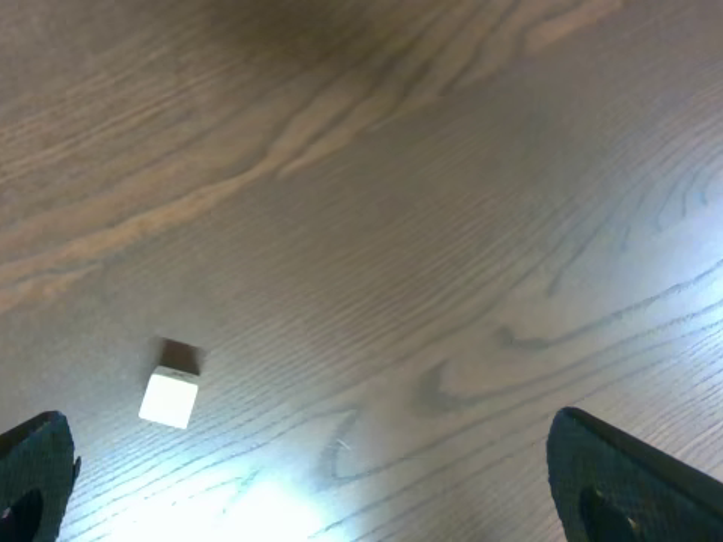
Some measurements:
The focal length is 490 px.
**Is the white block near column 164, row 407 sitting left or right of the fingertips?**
left

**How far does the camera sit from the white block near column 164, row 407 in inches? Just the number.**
12.3

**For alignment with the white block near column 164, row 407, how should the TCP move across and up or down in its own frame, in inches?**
3.5 left and 5.5 down

